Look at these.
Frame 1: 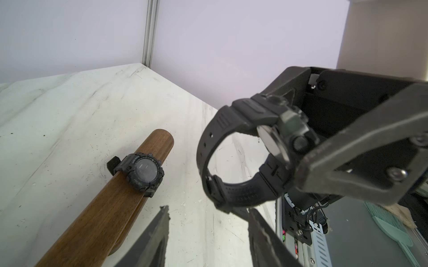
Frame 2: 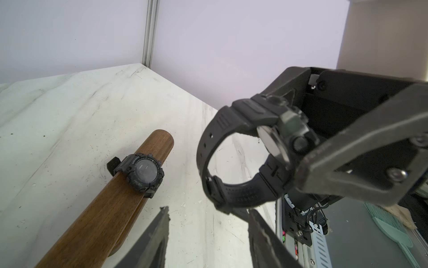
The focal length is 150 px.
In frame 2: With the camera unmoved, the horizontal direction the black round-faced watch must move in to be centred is right.
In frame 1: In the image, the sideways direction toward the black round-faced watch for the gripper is left.
